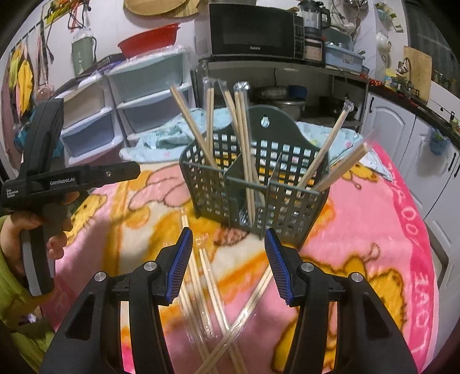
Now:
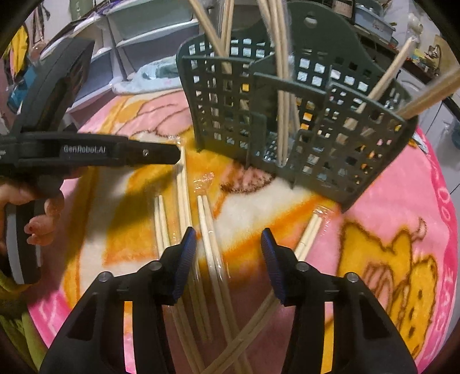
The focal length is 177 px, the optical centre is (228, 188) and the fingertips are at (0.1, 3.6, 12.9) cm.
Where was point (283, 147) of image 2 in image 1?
[252, 214]
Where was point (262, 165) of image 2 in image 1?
[239, 226]
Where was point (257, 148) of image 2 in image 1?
[234, 216]
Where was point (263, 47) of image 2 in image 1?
[235, 143]
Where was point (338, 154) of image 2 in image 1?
[284, 217]
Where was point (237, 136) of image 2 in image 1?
[221, 210]
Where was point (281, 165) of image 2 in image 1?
[252, 226]
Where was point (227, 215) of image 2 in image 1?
[218, 260]
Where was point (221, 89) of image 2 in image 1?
[209, 183]
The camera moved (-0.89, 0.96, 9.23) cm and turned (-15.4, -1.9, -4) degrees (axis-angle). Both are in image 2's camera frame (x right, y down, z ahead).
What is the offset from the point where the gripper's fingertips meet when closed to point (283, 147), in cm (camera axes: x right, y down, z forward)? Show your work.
Match in image 1: (252, 214)
Lens distortion: too large to triangulate
Depth by eye ≈ 14.7 cm
Right of the camera ≈ 4.8 cm
Down from the camera ≈ -3.6 cm
From the fingertips = (right, down, depth) - fingertips = (4.8, -3.6, 14.7) - (0.1, 3.6, 12.9) = (4.7, -7.2, 1.8) cm
Between the fingers? no
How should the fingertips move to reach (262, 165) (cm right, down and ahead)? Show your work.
Match in image 1: (239, 226)
Lens distortion: too large to triangulate
Depth by eye ≈ 16.6 cm
Right of the camera = (x - centre x) * depth / focal length = (262 - 228) * 16.6 / 177 = 3.2 cm
Down from the camera = (y - centre y) * depth / focal length = (165 - 188) * 16.6 / 177 = -2.2 cm
From the fingertips = (right, down, depth) - fingertips = (3.2, -2.2, 16.6) - (0.1, 3.6, 12.9) = (3.1, -5.8, 3.7) cm
Between the fingers? no
